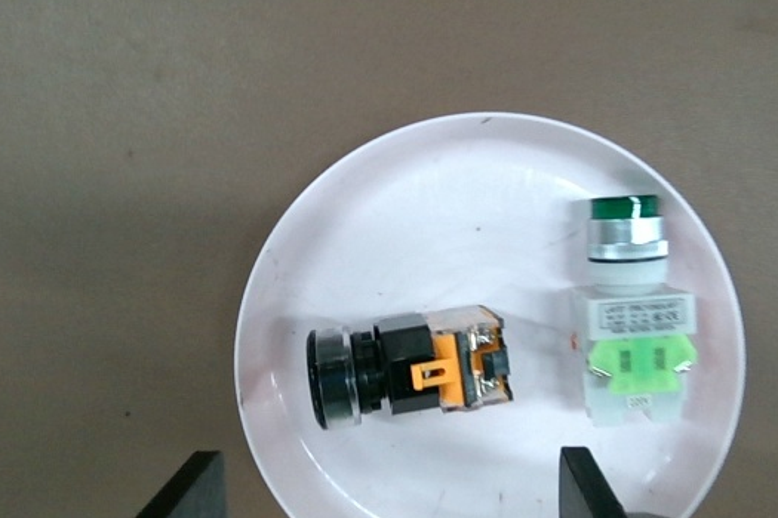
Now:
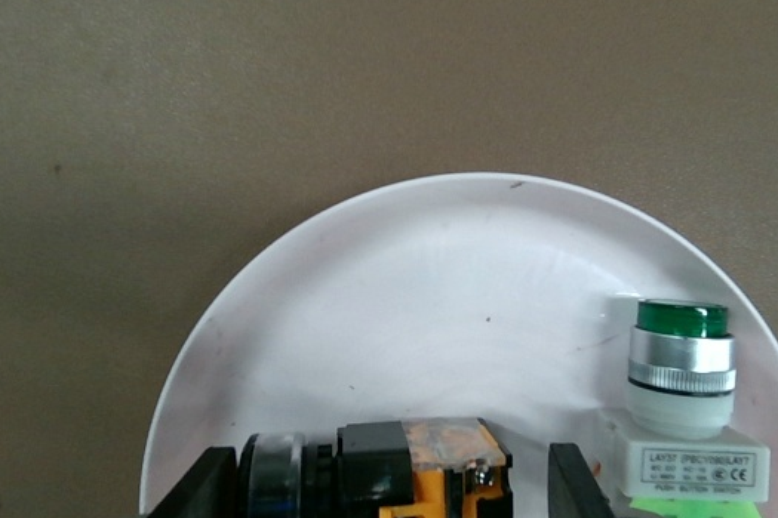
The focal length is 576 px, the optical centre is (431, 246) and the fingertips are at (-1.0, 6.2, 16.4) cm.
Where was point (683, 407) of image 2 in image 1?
[628, 271]
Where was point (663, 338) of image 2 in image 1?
[608, 222]
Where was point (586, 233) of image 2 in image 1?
[546, 152]
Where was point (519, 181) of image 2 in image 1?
[488, 117]
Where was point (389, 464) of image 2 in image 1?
[414, 335]
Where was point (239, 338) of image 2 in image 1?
[290, 265]
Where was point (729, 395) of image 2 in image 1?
[663, 260]
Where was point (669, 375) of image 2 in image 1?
[615, 249]
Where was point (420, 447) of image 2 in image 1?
[436, 324]
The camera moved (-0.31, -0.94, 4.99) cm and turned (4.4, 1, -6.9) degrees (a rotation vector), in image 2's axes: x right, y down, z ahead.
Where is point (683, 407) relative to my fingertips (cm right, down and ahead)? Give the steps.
Match in image 1: (628, 271)
Lens distortion: small
With the camera's turn undone = (628, 271) rotated by (-4.4, -1, 6.9) degrees = (611, 338)
Shift in x = 611 - 683 = -72 px
Pixels from centre = 611 - 431 = 180 px
Depth = (focal length × move right - pixels from centre × move ahead) / shift = (576 × (-0.31) - 180 × 4.99) / (-72) = (-178.56 - 898.2) / (-72) = -1076.76 / (-72) = 15.0 cm
Right of the camera = (x - centre x) × depth / focal length = (683 - 431) × 15.0 / 576 = 6.6 cm
Down from the camera = (y - centre y) × depth / focal length = (407 - 246) × 15.0 / 576 = 4.2 cm
From the fingertips = (right, down, depth) - fingertips = (6.6, 4.2, 15.0) - (-1.0, 6.2, 16.4) = (7.6, -2.0, -1.4) cm
Between the fingers? no
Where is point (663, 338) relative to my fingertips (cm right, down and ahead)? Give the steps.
Match in image 1: (608, 222)
Lens distortion: small
With the camera's turn undone = (608, 222) rotated by (-4.4, -1, 6.9) degrees = (596, 287)
Shift in x = 596 - 663 = -67 px
Pixels from centre = 596 - 431 = 165 px
Depth = (focal length × move right - pixels from centre × move ahead) / shift = (576 × (-0.31) - 165 × 4.99) / (-67) = (-178.56 - 823.35) / (-67) = -1001.91 / (-67) = 15.0 cm
Right of the camera = (x - centre x) × depth / focal length = (663 - 431) × 15.0 / 576 = 6.0 cm
Down from the camera = (y - centre y) × depth / focal length = (338 - 246) × 15.0 / 576 = 2.4 cm
From the fingertips = (right, down, depth) - fingertips = (6.0, 2.4, 15.0) - (-1.0, 6.2, 16.4) = (7.0, -3.8, -1.4) cm
Between the fingers? no
